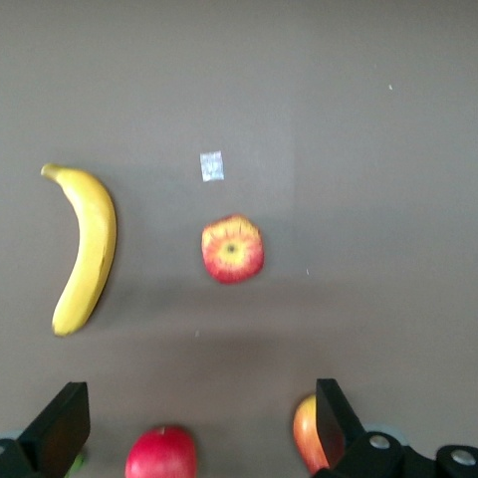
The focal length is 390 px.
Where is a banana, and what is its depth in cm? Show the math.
Position in the image: (86, 250)
Endpoints: (77, 168), (87, 319)
Size in the image = sqrt((87 - 77)^2 + (319 - 168)^2) = 151 px
Actual size: about 16.9 cm
Depth = focal length * actual size / size in the image = 390 * 16.9 / 151 = 43.6 cm
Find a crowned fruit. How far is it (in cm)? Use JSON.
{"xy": [163, 453], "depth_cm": 40.6}
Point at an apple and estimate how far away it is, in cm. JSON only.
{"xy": [231, 250], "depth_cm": 42.0}
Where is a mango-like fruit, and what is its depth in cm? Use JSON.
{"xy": [308, 445], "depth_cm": 40.8}
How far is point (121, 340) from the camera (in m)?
0.450
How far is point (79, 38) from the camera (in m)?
0.423
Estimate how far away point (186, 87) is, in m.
0.425
